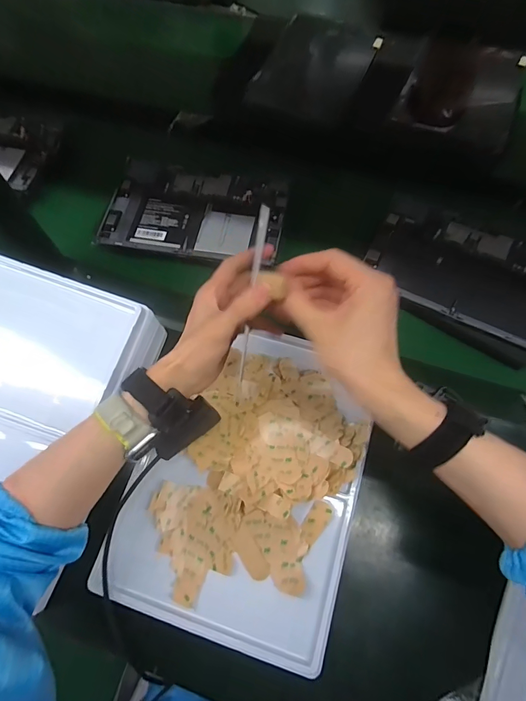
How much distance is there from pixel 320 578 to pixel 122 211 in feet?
1.757

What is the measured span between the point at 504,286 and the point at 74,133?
2.232ft

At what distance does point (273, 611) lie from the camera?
1.276ft

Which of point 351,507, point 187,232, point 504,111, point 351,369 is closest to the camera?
point 351,369

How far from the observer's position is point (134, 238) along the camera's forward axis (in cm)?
54.7

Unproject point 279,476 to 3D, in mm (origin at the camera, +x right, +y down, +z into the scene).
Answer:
(18, 133, 412)

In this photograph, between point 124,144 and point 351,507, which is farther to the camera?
point 124,144

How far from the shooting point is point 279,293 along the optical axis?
0.341 meters

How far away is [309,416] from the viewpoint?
445 mm

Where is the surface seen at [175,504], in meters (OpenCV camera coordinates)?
(-0.094, 0.166, 0.420)

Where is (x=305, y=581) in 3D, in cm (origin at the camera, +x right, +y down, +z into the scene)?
(4.3, 23.0, 38.8)

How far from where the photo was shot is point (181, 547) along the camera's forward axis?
408 mm

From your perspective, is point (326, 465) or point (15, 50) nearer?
point (326, 465)

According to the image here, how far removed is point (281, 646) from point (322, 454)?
18.5cm

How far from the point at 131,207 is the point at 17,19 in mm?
1372

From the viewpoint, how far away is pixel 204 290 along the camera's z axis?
372 millimetres

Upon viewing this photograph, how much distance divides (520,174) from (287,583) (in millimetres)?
690

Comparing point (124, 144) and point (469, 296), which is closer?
point (469, 296)

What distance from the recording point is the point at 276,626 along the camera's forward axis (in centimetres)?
38.3

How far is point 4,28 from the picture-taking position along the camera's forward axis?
134.8 cm

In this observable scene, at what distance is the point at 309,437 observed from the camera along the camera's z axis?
1.430ft

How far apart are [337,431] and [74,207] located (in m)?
0.539

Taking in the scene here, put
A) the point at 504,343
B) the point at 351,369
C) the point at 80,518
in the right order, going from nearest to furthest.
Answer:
1. the point at 351,369
2. the point at 80,518
3. the point at 504,343
